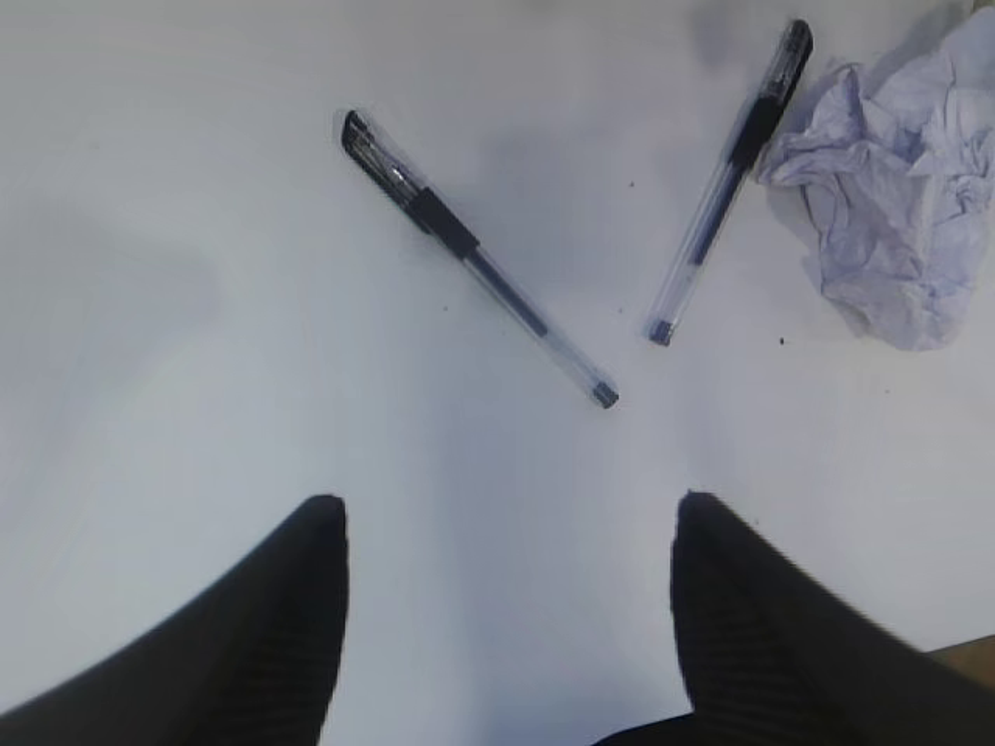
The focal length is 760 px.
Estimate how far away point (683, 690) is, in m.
0.32
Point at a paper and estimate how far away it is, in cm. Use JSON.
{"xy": [890, 163], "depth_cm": 28.3}
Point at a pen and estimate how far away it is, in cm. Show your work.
Pixel: (364, 140)
Edges: (345, 121), (615, 403)
Span in the image = √((615 - 345)² + (403 - 121)²) = 390 px
Physical span ≈ 15.2 cm
Depth = focal length × physical span / span in the image = 760 × 15.2 / 390 = 29.6 cm
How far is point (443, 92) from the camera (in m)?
0.30
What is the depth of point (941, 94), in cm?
30.0
